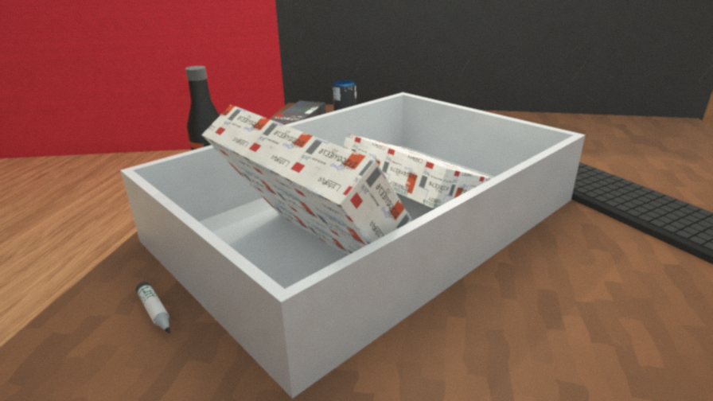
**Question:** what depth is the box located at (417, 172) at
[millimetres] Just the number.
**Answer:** 677

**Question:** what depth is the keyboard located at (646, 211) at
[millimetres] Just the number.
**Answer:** 738

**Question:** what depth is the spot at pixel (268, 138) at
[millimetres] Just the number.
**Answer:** 561

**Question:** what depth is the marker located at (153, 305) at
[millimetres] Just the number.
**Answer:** 552

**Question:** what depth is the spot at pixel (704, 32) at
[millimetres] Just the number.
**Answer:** 1116

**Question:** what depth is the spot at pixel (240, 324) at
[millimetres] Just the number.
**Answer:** 494

